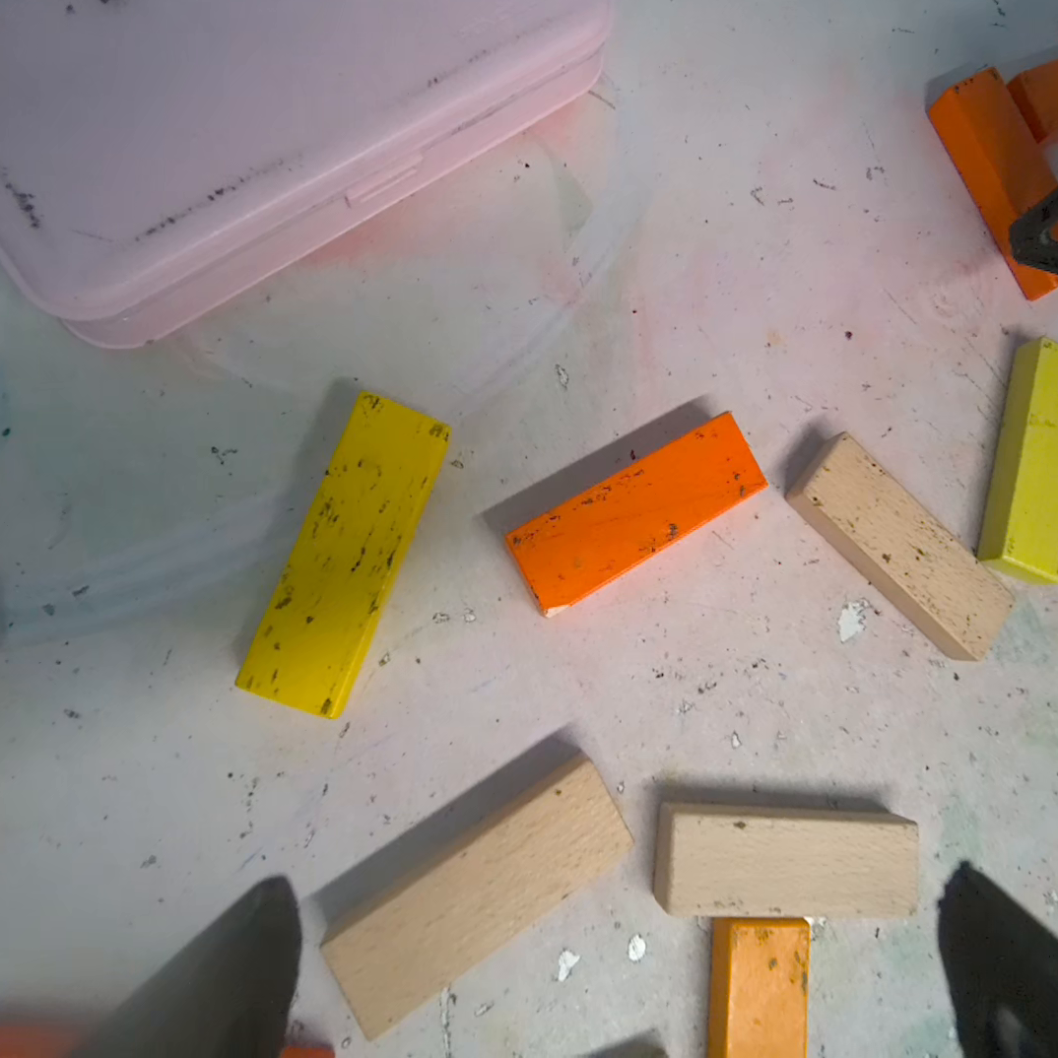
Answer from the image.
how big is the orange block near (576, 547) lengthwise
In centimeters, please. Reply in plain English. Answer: The actual length of the orange block near (576, 547) is close to 8.6 centimeters.
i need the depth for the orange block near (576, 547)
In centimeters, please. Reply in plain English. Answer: The distance between the lens and the orange block near (576, 547) is 21.2 centimeters.
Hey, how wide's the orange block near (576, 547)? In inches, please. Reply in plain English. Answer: The orange block near (576, 547) measures 1.1 inches across.
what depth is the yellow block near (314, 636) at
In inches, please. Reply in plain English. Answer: Relative to the camera, the yellow block near (314, 636) sits at a depth of 7.6 inches.
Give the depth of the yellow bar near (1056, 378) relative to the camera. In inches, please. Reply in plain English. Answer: The yellow bar near (1056, 378) lies at roughly 10.4 inches from the camera.
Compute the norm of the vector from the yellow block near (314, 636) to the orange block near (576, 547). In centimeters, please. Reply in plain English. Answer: Measured point to point, the yellow block near (314, 636) and the orange block near (576, 547) are 8.0 centimeters apart.
